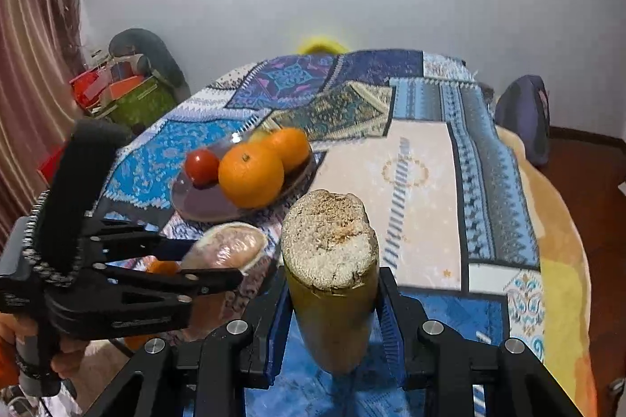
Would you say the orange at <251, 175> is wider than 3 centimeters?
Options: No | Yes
Yes
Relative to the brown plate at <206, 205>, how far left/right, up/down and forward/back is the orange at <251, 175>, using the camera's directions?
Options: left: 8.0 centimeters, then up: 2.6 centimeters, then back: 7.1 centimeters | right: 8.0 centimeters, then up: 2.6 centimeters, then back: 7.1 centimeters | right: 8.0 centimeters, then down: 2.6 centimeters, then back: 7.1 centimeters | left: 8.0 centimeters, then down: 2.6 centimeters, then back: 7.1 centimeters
right: 8.0 centimeters, then up: 2.6 centimeters, then back: 7.1 centimeters
